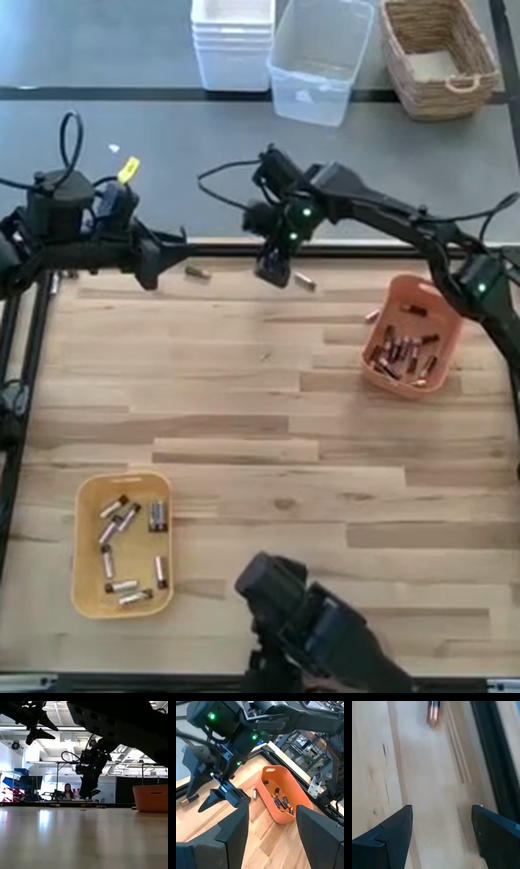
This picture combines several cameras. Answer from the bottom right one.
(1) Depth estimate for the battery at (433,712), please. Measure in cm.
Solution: Approximately 16.5cm
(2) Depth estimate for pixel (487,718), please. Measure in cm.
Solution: Approximately 15.7cm
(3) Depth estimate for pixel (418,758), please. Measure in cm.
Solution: Approximately 16.9cm
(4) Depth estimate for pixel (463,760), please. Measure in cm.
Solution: Approximately 16.3cm
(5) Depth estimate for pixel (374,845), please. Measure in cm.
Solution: Approximately 5.2cm
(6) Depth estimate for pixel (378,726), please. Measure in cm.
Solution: Approximately 18.0cm
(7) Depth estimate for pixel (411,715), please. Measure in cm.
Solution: Approximately 17.7cm
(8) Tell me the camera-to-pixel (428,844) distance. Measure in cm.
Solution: Approximately 15.6cm
